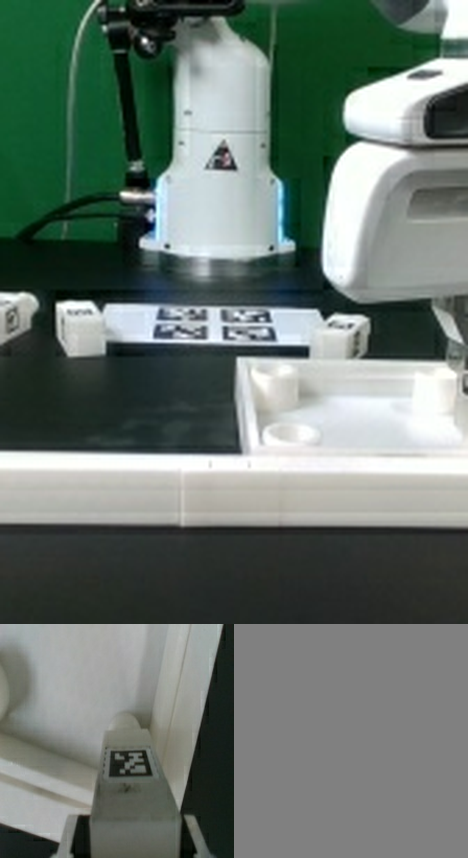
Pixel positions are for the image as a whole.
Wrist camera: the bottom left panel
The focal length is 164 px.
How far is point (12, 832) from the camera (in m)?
0.156
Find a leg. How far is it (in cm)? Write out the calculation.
Pixel: (131, 781)
Edges: (96, 785), (168, 785)
Size in the image = 168 - 96 = 72 px
Real size ~ 3.0 cm
Depth = focal length * real size / size in the image = 164 * 3.0 / 72 = 6.8 cm
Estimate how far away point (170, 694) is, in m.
0.112
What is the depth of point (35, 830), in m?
0.125
